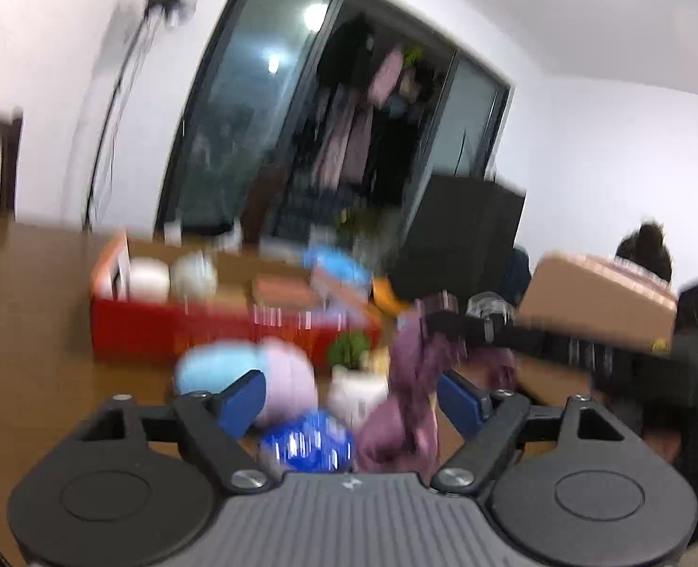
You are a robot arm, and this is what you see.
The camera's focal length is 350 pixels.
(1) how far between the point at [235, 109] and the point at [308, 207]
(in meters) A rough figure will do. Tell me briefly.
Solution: As the crow flies, the point at [235, 109] to the point at [308, 207] is 1.99 meters.
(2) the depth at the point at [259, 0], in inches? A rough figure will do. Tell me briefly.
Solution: In camera coordinates, the point at [259, 0] has a depth of 62 inches.
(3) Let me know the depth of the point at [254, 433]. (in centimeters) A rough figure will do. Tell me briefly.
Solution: From where the picture was taken, the point at [254, 433] is about 27 centimeters away.
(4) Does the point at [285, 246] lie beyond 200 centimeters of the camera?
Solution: yes
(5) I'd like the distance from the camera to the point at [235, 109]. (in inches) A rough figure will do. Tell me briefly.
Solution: The point at [235, 109] appears at a camera distance of 72 inches.
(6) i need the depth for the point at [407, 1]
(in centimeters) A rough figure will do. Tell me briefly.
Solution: The point at [407, 1] sits 184 centimeters from the camera.
